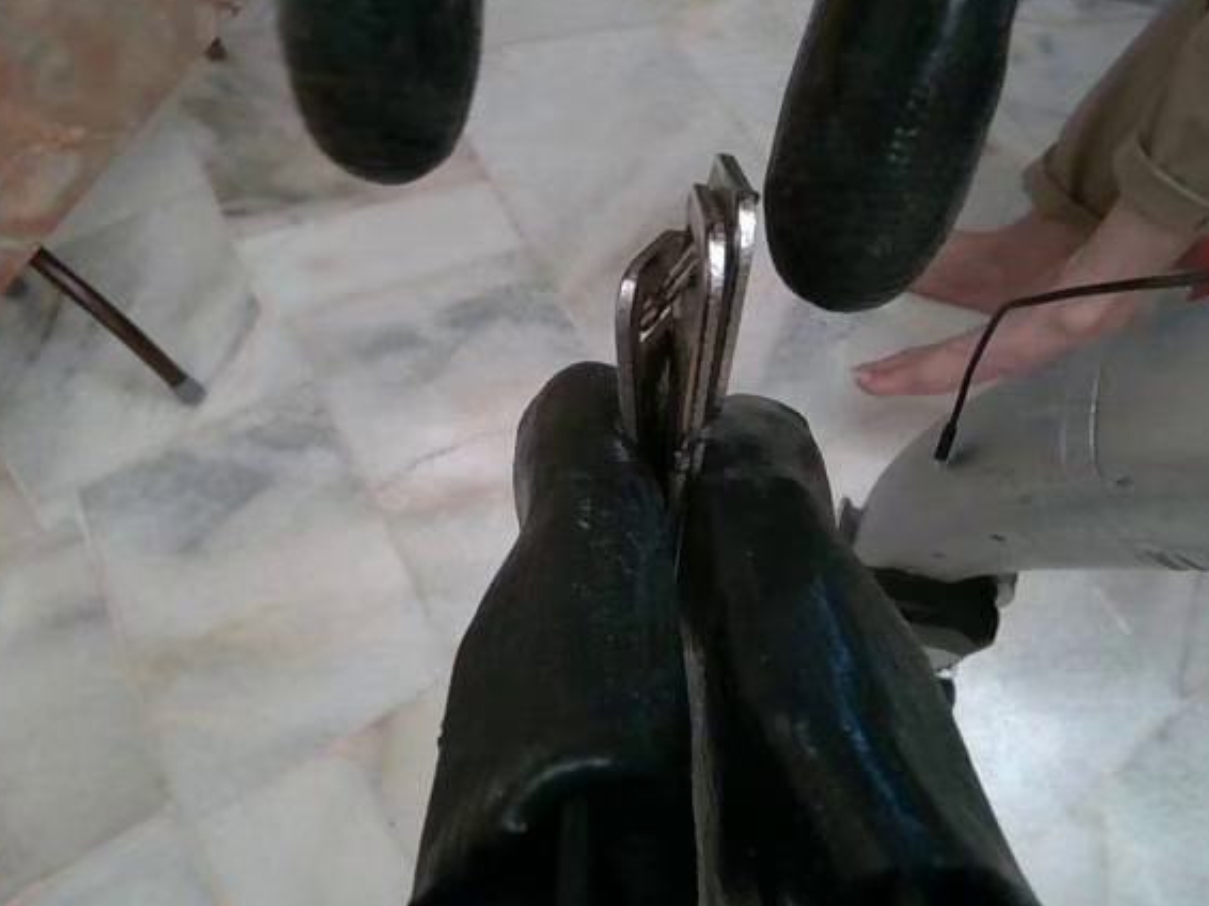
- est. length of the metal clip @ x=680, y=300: 2.7 cm
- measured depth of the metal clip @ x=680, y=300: 8.0 cm
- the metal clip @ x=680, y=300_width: 1.2 cm
